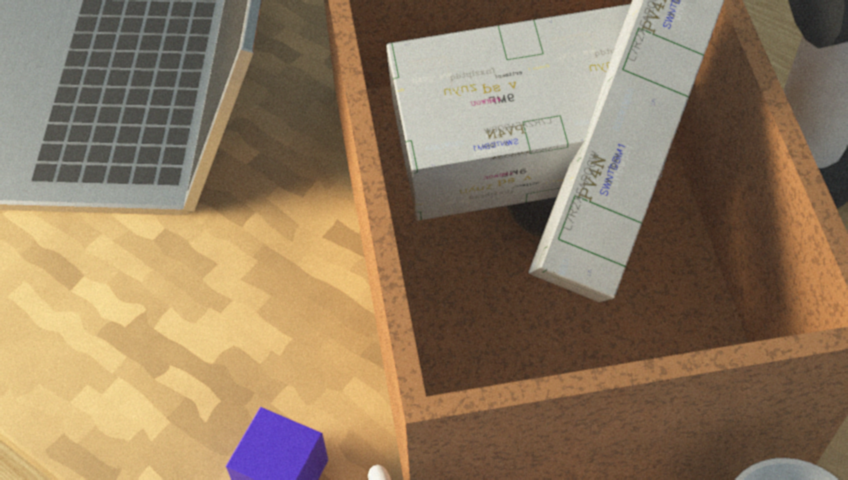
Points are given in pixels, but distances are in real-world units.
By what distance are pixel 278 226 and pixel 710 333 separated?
318mm

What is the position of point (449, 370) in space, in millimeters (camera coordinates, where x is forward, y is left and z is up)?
(804, -17, -88)

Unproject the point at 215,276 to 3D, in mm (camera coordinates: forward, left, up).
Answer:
(853, 149, -26)

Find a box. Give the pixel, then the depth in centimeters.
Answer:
(499,108), 71.3 centimeters

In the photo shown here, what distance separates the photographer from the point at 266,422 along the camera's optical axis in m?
0.741

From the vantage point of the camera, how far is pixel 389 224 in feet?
2.194

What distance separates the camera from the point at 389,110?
93.1cm

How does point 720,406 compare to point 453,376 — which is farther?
point 453,376

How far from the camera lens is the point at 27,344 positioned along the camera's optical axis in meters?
0.825

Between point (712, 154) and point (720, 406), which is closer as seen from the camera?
point (720, 406)

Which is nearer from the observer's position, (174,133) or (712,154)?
(712,154)

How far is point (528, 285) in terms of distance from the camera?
840 mm

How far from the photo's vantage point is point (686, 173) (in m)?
0.889

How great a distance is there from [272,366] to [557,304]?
0.662 feet

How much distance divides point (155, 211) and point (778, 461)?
47.3 cm

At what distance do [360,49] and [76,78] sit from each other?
23.1 centimetres

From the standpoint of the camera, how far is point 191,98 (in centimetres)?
92.8

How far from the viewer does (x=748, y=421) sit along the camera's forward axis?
67.9 centimetres
